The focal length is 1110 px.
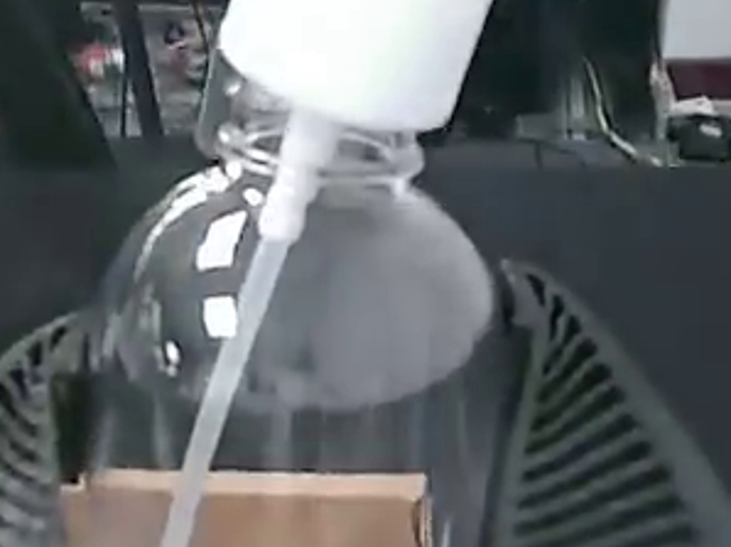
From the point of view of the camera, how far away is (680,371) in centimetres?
29.2

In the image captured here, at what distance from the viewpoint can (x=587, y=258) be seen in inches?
12.99

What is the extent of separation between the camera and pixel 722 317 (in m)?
0.304

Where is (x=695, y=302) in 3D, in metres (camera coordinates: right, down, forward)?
(0.090, 0.008, 0.310)

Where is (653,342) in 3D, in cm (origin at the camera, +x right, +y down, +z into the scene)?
(7.6, 1.8, 30.0)

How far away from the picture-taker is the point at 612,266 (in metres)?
0.326

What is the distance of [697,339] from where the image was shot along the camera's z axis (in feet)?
0.982

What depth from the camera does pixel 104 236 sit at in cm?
35.9

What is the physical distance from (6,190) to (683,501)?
333 millimetres

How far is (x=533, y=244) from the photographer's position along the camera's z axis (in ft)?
1.107

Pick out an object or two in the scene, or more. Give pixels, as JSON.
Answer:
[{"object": "clear bottle", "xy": [344, 295]}]

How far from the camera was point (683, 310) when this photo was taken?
0.309 meters
